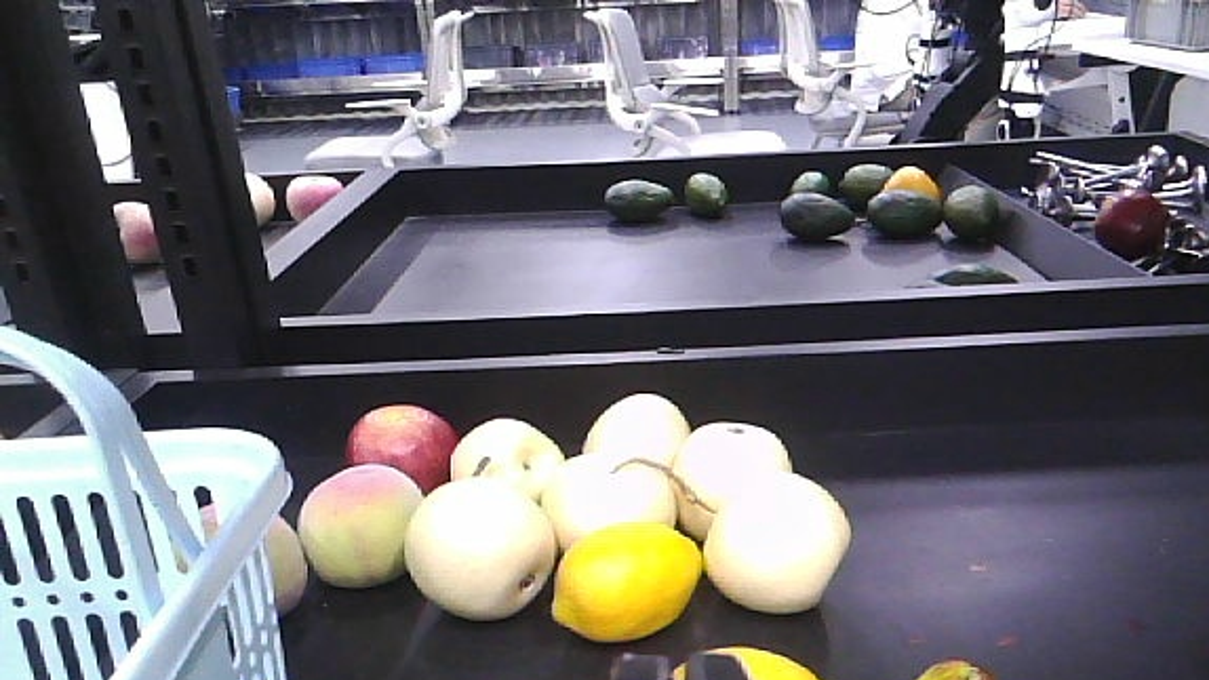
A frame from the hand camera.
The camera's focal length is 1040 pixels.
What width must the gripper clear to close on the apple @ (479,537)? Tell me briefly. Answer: The apple @ (479,537): about 84 mm.
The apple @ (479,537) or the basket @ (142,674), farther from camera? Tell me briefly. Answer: I think the apple.
